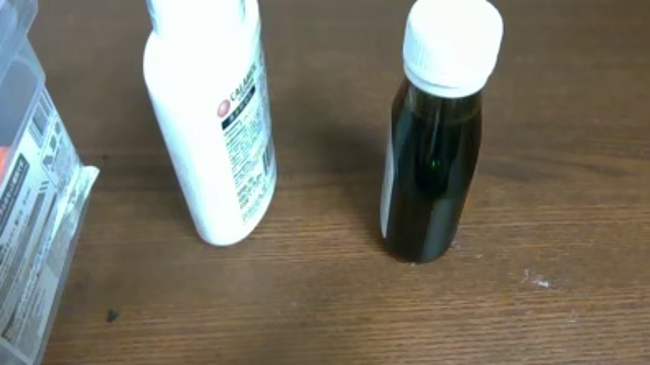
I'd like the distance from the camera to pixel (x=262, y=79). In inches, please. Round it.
That's 8 in.
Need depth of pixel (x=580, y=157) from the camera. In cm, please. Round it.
It's roughly 28 cm from the lens.
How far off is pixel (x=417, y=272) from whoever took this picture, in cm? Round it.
Pixel (x=417, y=272) sits about 23 cm away.
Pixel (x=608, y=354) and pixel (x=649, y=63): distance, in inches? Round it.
About 8 in, straight-line.
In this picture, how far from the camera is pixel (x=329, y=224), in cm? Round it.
Approximately 25 cm.
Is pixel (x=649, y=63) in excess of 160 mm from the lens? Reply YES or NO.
YES
